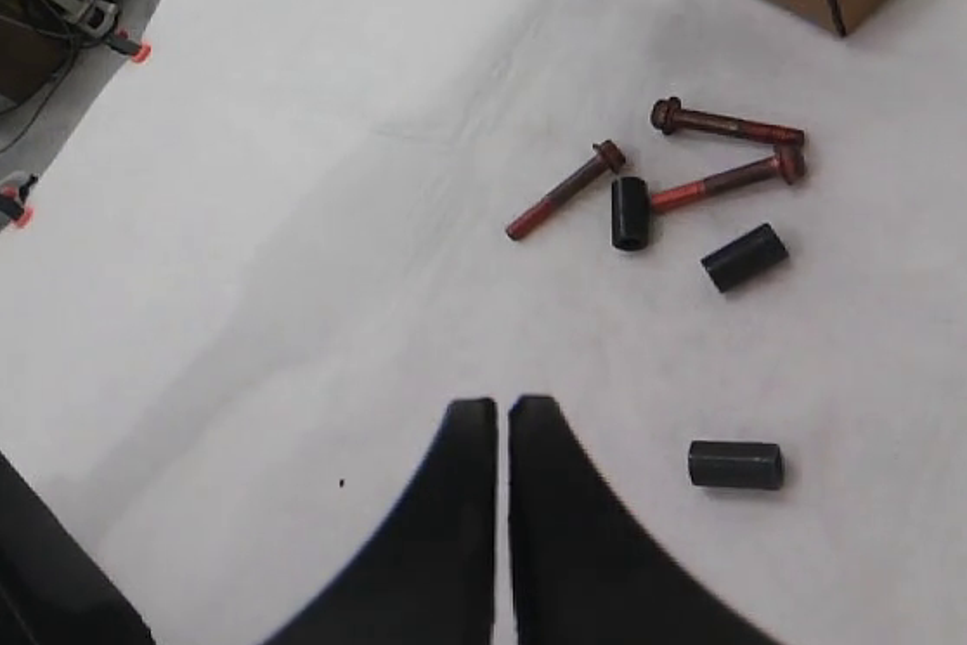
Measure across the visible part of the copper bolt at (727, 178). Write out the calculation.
Physical span ≈ 6.9 cm
Endpoints: (654, 195), (803, 161)
Apparent span = √((803 - 654)² + (195 - 161)²) = 153 px
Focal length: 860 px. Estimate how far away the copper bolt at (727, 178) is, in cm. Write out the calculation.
Distance from the camera = focal length · physical span / apparent span = 860 · 6.9 / 153 = 38.8 cm
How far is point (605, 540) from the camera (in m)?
0.082
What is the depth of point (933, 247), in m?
0.346
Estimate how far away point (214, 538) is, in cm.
45.8
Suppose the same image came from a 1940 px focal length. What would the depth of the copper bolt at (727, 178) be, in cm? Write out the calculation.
Distance from the camera = focal length · physical span / apparent span = 1940 · 6.9 / 153 = 87.5 cm
